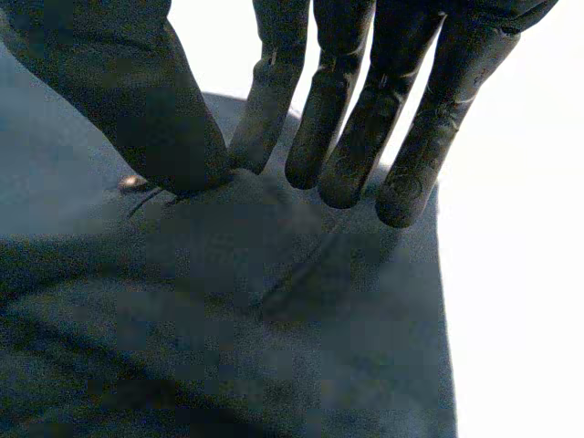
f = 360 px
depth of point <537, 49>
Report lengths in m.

~0.42 meters

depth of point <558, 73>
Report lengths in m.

~0.41 meters

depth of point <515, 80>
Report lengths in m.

~0.44 meters

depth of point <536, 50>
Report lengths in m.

~0.42 meters

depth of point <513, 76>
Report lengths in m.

~0.44 meters

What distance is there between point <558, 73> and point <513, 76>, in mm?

~45 millimeters

